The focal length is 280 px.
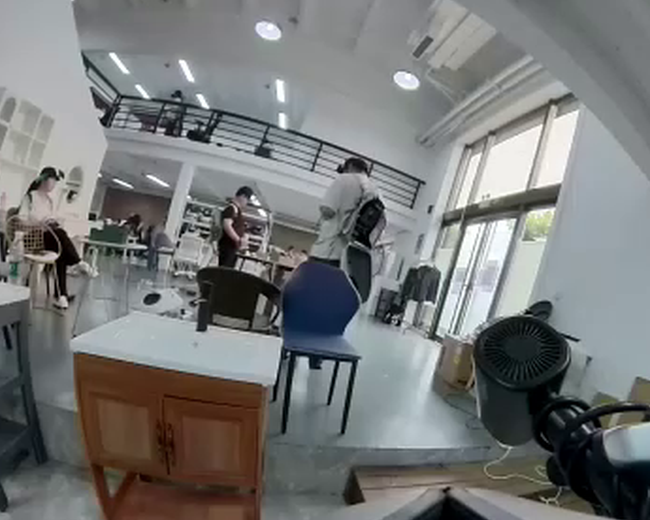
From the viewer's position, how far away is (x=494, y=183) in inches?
175.48

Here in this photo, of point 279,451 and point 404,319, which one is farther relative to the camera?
point 404,319

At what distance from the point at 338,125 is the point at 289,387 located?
646.7cm

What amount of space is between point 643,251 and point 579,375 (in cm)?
118.3

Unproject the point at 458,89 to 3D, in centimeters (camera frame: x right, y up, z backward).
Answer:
(238.4, 366.0, -529.6)

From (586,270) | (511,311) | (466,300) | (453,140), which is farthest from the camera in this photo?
(453,140)

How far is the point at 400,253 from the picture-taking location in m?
6.511

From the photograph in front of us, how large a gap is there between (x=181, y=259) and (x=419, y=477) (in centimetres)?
594.7

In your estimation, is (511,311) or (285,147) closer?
(511,311)

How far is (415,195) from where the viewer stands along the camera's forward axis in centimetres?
663.8

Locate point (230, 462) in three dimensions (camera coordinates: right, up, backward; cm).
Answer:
(-32.8, -56.9, -75.2)

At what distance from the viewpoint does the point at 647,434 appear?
0.065 metres

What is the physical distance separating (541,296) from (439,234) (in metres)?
3.625

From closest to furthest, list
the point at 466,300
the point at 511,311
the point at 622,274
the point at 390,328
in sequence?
1. the point at 622,274
2. the point at 511,311
3. the point at 466,300
4. the point at 390,328

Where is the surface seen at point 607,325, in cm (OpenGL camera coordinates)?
(218.2, -38.9, -146.6)

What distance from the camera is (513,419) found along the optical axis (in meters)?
0.150

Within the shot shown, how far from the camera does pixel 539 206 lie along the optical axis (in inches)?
123.05

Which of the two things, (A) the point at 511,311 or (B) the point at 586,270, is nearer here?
(B) the point at 586,270

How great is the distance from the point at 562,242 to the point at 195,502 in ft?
11.248

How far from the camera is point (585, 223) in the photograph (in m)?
2.028

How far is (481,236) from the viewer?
4312mm

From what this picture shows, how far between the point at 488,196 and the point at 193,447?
17.089ft

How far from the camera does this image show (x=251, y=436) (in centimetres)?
75.6
